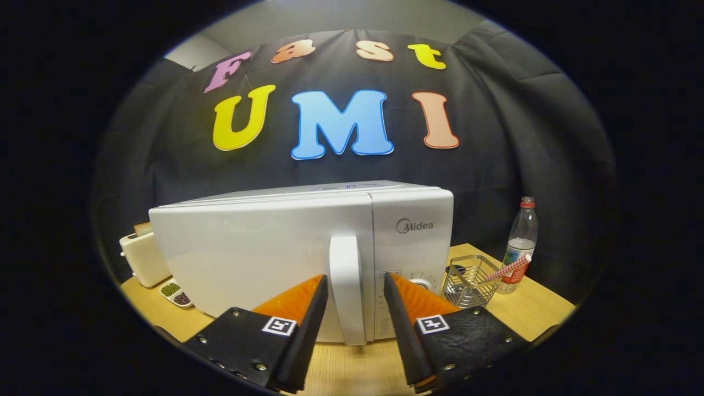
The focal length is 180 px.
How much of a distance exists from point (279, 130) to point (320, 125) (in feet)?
0.482

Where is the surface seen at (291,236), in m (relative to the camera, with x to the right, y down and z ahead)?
(-0.049, 0.027, 0.125)

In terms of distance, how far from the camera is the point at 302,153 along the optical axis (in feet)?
1.799

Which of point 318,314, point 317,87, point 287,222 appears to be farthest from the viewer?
point 317,87

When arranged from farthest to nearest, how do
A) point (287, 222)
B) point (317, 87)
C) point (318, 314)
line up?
point (317, 87) → point (287, 222) → point (318, 314)

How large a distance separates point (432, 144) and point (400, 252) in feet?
1.863

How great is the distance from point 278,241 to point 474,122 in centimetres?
80.3

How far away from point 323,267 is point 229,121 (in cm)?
76.7

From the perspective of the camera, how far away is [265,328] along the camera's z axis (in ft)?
0.180

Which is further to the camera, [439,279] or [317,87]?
[317,87]

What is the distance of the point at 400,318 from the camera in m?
0.080

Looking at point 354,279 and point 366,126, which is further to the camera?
point 366,126

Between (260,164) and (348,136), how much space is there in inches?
12.62

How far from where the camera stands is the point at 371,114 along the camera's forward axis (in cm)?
54.9

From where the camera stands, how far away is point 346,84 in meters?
0.537

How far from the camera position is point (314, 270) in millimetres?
132

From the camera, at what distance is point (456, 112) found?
562 millimetres

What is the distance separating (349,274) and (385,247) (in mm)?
40

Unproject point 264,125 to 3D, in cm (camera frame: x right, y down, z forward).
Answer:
(-33.8, -33.3, 53.0)

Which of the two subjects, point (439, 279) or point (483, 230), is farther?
point (483, 230)

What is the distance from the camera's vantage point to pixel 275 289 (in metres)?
0.133

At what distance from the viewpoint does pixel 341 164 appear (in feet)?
1.835

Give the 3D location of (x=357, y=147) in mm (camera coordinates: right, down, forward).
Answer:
(-1, -213, 555)
